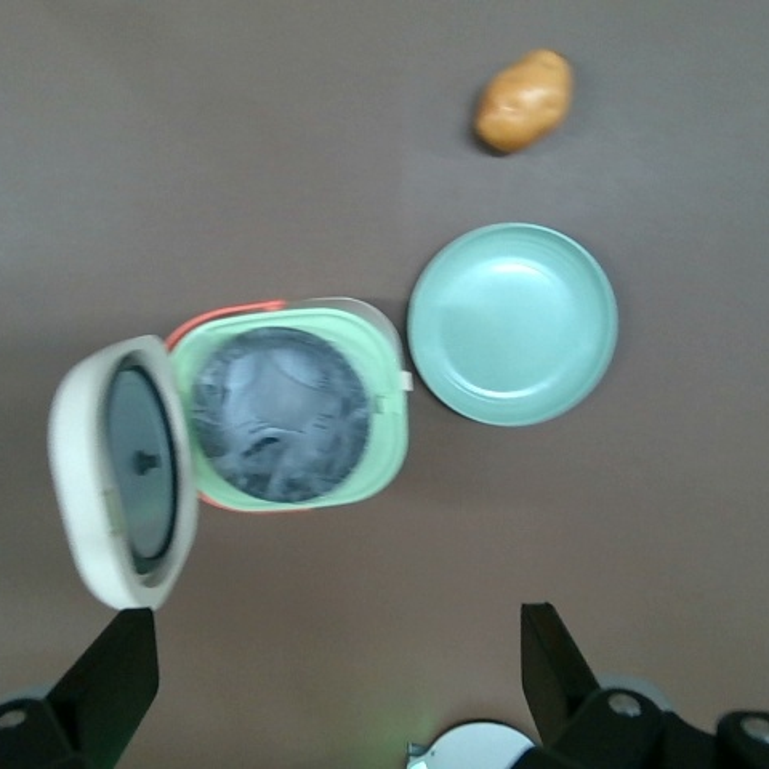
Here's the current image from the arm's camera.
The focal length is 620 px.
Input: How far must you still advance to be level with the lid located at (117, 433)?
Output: 23.7 cm
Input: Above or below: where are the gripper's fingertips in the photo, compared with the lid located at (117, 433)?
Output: below
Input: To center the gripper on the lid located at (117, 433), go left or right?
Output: left
